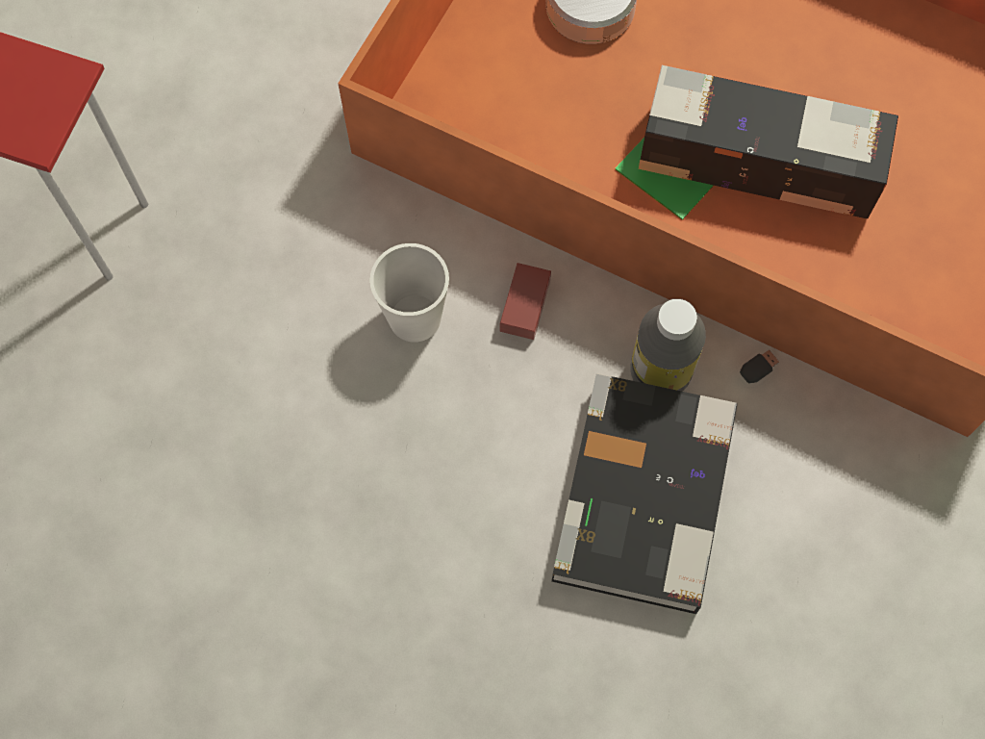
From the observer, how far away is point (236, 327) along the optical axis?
1.25 metres

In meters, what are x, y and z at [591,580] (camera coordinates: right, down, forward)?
(0.079, 0.169, 1.140)

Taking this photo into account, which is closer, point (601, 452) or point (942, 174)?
point (601, 452)

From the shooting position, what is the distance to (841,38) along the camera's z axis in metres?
1.35

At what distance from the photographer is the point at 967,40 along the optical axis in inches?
52.93

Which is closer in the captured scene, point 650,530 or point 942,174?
point 650,530

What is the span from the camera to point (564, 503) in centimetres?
119.2

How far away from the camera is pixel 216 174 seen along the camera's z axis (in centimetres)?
130.1

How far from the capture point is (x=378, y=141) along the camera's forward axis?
125.8cm

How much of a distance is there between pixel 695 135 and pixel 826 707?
490 mm

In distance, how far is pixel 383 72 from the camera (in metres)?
1.27

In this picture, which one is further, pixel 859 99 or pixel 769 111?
pixel 859 99

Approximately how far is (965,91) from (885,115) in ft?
0.45

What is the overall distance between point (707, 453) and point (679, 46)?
41.0cm

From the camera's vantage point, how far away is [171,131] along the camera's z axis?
51.84 inches

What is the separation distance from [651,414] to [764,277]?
149 millimetres

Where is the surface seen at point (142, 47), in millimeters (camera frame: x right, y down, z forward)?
(-331, -305, 1348)

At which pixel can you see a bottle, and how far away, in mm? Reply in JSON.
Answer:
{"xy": [669, 345], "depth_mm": 1136}

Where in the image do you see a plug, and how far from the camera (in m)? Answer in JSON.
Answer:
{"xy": [758, 367], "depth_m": 1.224}
